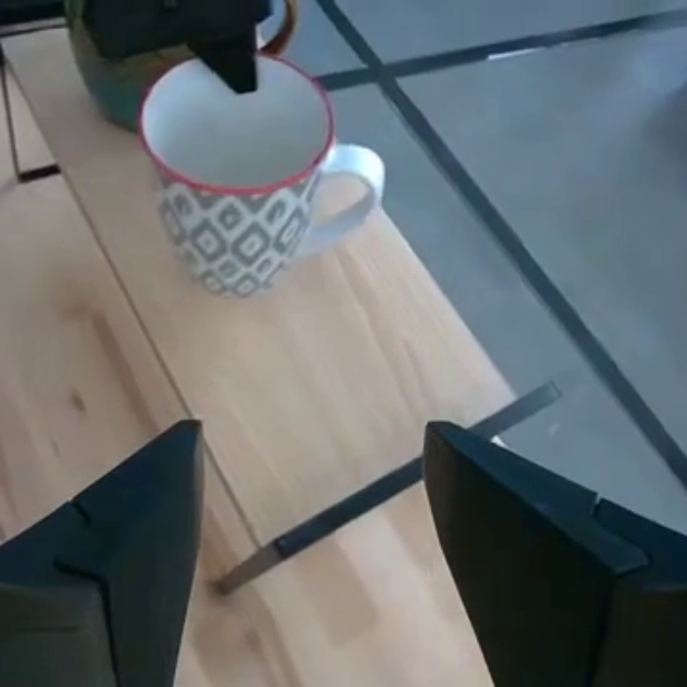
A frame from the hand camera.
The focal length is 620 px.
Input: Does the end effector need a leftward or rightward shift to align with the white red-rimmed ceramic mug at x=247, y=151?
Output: left
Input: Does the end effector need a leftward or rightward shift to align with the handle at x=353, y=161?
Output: right
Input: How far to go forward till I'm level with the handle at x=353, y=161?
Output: approximately 8 inches
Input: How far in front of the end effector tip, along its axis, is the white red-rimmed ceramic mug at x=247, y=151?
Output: approximately 9 inches
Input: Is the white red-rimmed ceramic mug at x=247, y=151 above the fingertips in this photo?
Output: yes
